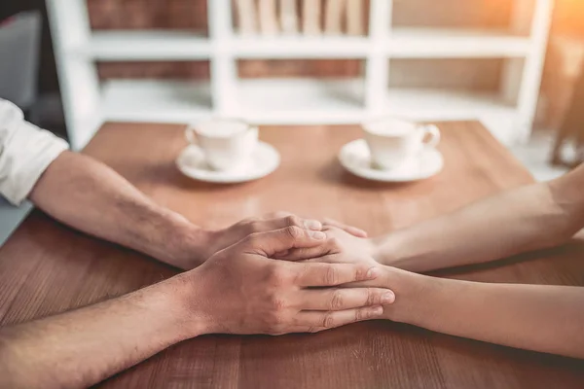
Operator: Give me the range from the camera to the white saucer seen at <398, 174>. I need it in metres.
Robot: 1.185
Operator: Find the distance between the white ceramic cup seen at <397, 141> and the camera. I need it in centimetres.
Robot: 117.7
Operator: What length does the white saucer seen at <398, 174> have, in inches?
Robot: 5.8
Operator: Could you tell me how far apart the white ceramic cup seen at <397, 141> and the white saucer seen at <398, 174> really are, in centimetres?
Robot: 4.6
